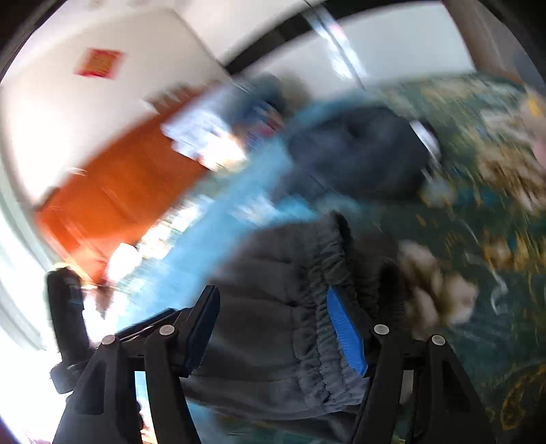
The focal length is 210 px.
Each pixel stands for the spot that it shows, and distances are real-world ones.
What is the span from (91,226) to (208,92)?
1315mm

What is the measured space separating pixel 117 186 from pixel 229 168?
656 mm

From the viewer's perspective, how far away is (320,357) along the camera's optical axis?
110mm

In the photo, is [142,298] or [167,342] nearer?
[167,342]

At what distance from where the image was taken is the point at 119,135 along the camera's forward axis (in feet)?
3.035

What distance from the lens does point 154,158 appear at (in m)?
1.054

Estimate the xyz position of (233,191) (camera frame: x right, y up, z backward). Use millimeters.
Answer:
(-132, 151, -703)

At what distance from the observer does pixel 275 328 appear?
0.135m

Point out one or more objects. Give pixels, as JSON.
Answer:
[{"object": "dark floral bedspread", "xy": [478, 239]}, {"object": "gathered elastic waistband", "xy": [321, 307]}, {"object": "red paper decoration", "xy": [99, 63]}]

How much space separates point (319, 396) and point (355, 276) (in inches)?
3.29

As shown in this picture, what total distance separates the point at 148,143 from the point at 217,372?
1327mm

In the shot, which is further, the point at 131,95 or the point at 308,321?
the point at 131,95

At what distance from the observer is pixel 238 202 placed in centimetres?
58.7

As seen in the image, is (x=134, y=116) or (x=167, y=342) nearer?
(x=167, y=342)

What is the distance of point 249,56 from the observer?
1367 millimetres

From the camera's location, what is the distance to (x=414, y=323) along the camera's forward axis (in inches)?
4.83

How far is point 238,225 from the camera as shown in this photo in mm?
464

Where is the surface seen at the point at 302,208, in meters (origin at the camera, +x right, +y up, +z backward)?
(0.053, 0.046, -0.359)
